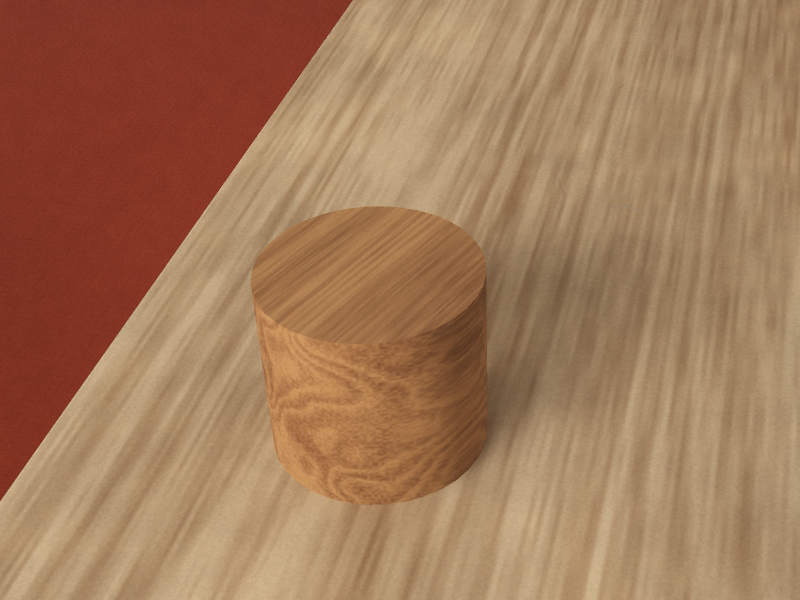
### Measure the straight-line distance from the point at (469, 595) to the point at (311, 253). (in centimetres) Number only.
8.0

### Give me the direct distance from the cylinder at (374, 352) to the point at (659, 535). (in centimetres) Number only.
7.3

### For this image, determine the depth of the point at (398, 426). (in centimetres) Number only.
27.1

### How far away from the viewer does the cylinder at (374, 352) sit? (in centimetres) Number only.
25.8

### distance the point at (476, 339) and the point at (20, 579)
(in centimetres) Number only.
10.8

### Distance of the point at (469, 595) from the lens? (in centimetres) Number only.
26.2

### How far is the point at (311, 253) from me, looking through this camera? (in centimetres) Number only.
28.3

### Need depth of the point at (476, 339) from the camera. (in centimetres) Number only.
27.3

